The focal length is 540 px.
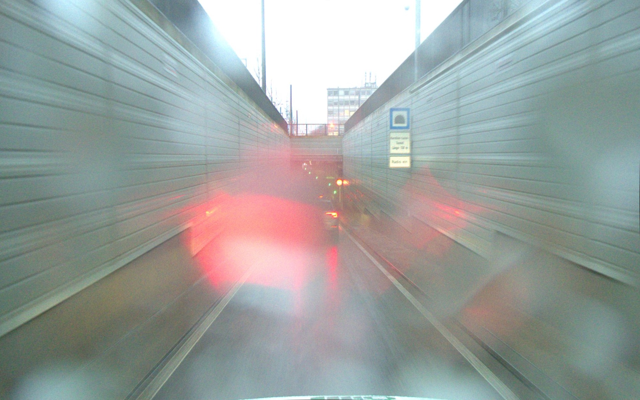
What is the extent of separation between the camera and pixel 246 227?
15857 mm

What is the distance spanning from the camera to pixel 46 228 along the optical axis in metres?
3.95

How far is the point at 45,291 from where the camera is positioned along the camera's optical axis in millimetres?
3922

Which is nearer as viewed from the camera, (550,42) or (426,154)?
(550,42)

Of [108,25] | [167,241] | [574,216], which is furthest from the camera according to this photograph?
[167,241]

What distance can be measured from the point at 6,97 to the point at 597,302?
5414 millimetres

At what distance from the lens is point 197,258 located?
9084 mm

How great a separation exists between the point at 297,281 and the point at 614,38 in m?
15.0

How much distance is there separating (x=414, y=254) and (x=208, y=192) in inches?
270

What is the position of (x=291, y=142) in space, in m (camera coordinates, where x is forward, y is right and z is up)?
(50.03, -3.10, 4.81)

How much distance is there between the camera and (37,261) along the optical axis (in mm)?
3785

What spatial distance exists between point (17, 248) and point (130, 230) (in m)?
2.22

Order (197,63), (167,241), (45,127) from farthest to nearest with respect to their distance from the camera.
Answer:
1. (197,63)
2. (167,241)
3. (45,127)

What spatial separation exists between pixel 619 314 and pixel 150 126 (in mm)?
5414

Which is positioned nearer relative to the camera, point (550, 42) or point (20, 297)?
point (20, 297)

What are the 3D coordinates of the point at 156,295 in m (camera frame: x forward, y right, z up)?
(6.84, -2.14, -1.19)

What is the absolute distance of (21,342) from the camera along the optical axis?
11.9 feet

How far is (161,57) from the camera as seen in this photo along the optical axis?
23.1ft

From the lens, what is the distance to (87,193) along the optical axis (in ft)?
15.2

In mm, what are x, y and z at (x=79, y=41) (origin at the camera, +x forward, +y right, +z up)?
(4578, -2089, 1262)

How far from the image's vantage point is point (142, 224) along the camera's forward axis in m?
6.16

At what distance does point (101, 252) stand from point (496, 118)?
6035 millimetres

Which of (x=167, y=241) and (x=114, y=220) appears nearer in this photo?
(x=114, y=220)
